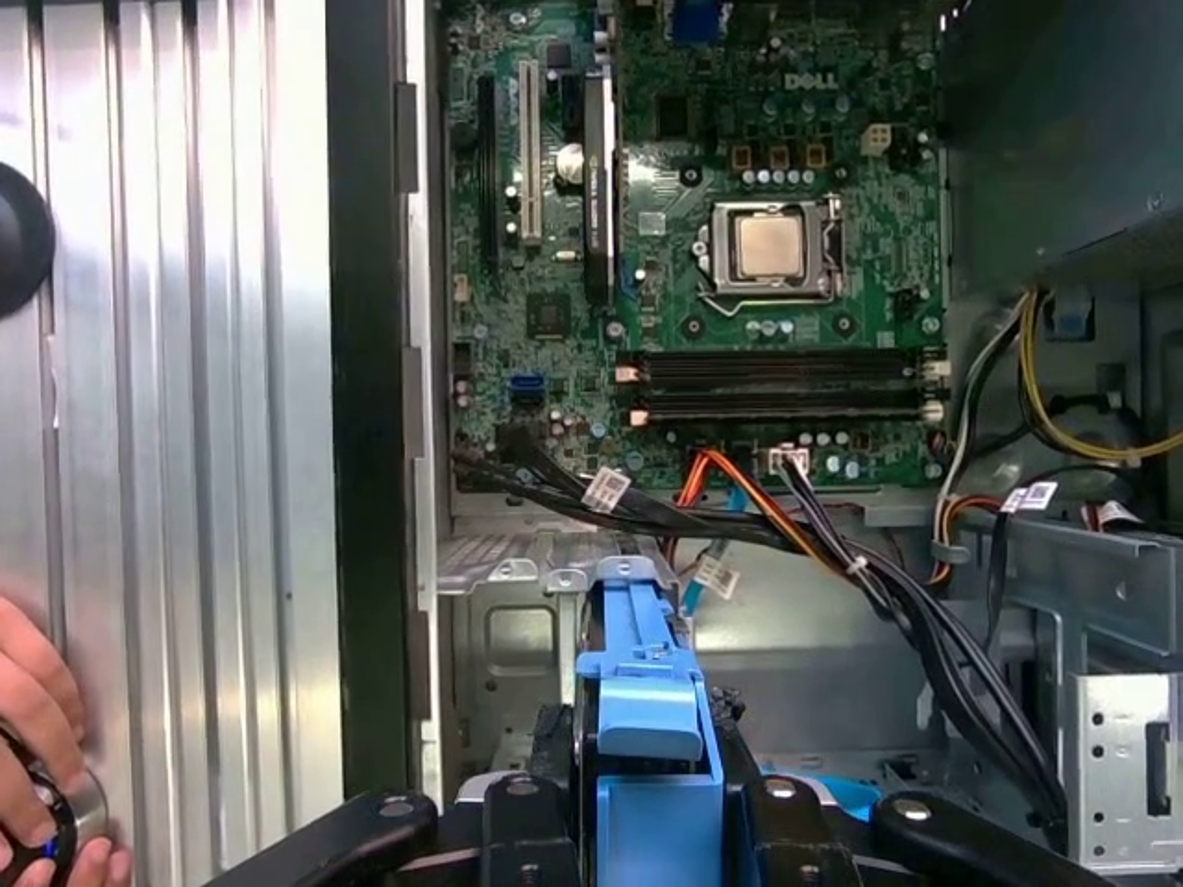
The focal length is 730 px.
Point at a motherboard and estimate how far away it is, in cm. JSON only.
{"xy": [695, 185], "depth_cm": 36.0}
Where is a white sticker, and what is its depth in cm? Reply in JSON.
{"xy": [610, 485], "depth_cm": 29.2}
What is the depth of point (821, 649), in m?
0.38
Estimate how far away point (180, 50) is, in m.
0.38
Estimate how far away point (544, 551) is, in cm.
28.8
